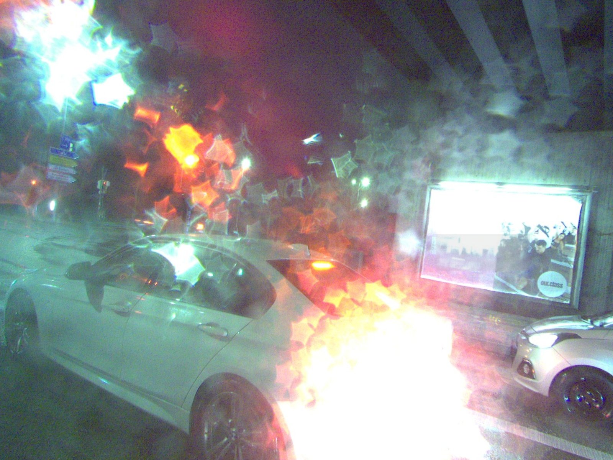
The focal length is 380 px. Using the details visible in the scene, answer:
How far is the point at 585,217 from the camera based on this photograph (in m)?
8.86

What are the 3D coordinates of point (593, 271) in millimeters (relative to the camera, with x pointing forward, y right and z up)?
(8805, 6819, -954)

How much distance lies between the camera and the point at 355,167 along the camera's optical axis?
35.9m

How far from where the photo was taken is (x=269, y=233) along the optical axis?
72054mm

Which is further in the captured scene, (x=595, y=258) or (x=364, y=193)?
(x=364, y=193)

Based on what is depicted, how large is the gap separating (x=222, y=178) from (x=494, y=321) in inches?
2272

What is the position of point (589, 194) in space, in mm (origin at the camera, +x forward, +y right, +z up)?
(8836, 6692, 814)

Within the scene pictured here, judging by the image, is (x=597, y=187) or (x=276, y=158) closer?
(x=597, y=187)

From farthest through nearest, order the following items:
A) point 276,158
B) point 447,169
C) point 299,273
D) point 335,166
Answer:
point 335,166 → point 276,158 → point 447,169 → point 299,273

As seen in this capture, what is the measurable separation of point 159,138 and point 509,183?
6998 centimetres

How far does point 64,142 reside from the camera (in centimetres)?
2495

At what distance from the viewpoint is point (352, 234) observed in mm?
16102

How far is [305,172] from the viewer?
2881 cm

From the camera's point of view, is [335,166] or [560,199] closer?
[560,199]

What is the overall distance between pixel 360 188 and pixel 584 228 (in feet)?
87.4

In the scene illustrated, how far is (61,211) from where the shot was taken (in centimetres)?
4444

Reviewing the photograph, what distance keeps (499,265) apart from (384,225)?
254 inches

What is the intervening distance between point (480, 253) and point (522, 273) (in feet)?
3.57

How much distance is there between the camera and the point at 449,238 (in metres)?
10.4

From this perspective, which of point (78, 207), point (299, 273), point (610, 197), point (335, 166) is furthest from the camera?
point (78, 207)

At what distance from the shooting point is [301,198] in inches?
1168

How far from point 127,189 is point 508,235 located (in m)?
49.6

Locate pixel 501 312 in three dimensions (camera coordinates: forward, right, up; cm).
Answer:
(954, 501, -205)
